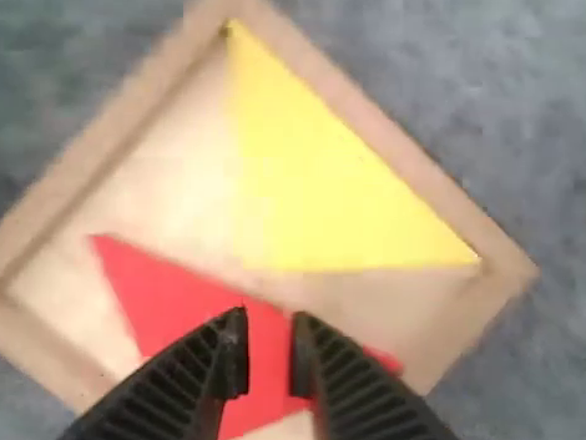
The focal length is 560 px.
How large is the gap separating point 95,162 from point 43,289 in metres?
0.039

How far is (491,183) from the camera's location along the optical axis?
17.5 centimetres

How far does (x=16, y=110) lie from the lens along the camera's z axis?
157mm

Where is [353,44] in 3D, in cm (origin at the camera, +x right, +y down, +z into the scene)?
(1.8, -5.1, 16.7)

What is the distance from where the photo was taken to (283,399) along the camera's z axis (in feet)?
0.544

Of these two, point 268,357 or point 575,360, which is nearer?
point 268,357

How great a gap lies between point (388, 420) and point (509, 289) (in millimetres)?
97

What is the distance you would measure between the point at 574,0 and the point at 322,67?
8.0cm

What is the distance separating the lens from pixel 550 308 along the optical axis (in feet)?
0.590

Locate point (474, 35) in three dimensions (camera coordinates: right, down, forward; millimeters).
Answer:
(54, -55, 171)

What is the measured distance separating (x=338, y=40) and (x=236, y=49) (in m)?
0.031

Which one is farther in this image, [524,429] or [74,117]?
[524,429]

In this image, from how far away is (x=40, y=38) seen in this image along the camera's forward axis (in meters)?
0.157

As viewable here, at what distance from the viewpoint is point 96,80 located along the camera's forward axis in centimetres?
15.9

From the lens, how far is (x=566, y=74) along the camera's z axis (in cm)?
17.5

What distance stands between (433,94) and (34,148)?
116mm

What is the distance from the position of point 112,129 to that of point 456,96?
10.1cm

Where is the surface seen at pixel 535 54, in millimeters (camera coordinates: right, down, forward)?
(72, -50, 173)

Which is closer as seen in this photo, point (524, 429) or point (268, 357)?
point (268, 357)

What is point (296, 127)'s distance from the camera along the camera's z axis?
6.34 inches

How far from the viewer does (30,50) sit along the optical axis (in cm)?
15.6
